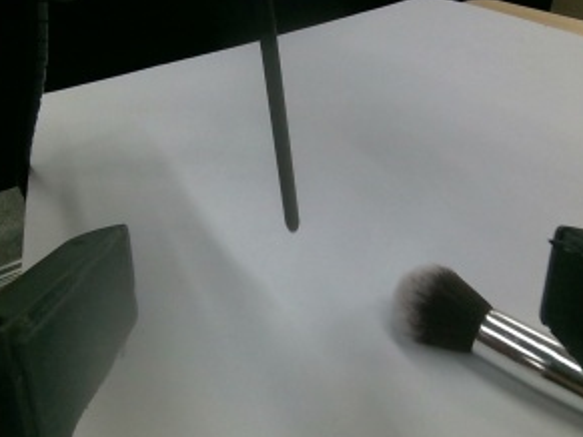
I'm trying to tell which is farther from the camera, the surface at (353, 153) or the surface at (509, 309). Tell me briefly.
The surface at (353, 153) is further away.
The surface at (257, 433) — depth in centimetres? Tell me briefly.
That's 16.5 cm.
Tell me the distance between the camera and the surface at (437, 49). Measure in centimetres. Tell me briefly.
42.2 cm or so.
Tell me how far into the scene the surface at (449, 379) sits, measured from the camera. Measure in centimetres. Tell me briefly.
17.0 cm, roughly.
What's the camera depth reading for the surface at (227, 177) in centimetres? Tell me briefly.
Somewhere near 29.9 cm.
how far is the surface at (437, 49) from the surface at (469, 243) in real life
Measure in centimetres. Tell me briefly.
Just about 27.4 cm.
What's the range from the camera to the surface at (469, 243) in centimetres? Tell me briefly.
The depth is 22.2 cm.
